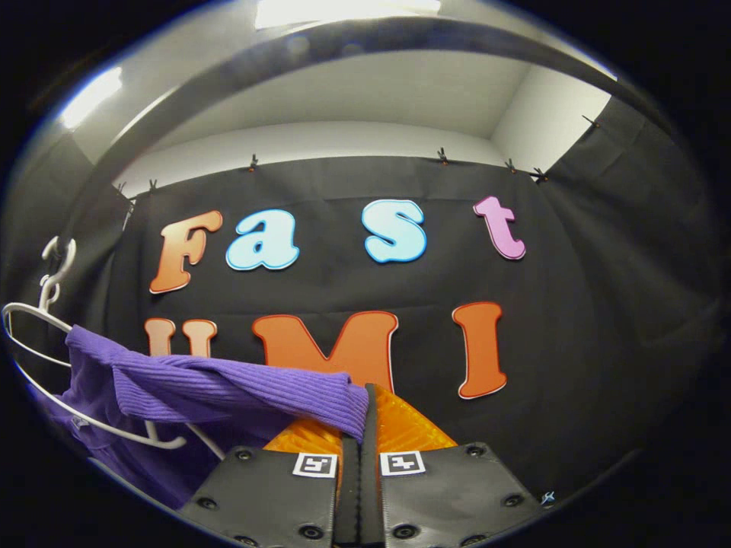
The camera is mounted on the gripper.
(1) Which is closer: the surface at (177, 176), the surface at (502, 417)?
Solution: the surface at (502, 417)
(2) I want to know how far the surface at (433, 252) is from the surface at (444, 313).
Solution: about 8.4 inches
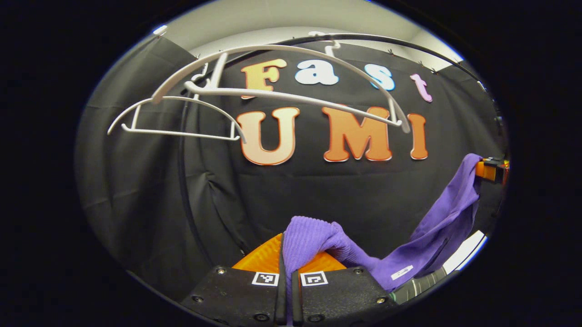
(3) I want to know how far the surface at (216, 173) is from the surface at (374, 183).
Solution: about 32.2 inches
